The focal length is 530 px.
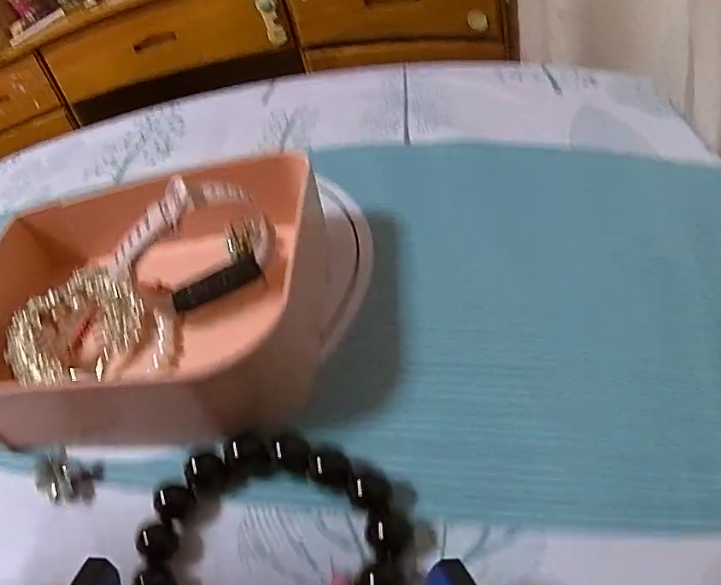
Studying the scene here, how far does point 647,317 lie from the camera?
0.197 meters

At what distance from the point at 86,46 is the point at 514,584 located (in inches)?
40.79

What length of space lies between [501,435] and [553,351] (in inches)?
1.70

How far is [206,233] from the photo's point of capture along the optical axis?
0.264m

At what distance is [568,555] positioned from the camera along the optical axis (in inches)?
5.35

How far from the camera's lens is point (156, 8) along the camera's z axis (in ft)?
2.517

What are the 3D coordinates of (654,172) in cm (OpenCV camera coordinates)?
(17.4, -8.1, 27.1)

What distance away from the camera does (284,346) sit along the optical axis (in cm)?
16.5

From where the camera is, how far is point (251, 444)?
0.538 ft

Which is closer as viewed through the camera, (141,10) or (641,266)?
(641,266)

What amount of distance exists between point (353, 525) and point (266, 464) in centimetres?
3.6

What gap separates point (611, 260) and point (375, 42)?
70.5 cm

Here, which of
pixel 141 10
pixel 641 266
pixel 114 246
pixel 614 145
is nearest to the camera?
pixel 641 266

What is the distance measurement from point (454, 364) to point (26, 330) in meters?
0.193

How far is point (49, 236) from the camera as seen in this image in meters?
0.263

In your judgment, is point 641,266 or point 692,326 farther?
point 641,266

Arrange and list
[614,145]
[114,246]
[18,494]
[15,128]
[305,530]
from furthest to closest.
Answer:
[15,128], [614,145], [114,246], [18,494], [305,530]

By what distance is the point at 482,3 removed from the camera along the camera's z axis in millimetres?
723

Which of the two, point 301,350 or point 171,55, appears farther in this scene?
point 171,55

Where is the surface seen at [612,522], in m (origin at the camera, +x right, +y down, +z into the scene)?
(0.083, 0.066, 0.141)

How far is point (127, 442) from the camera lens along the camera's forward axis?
0.587ft

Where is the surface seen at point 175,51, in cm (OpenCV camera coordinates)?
(-30.1, -45.1, 83.0)

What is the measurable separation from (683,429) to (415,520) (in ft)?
0.346
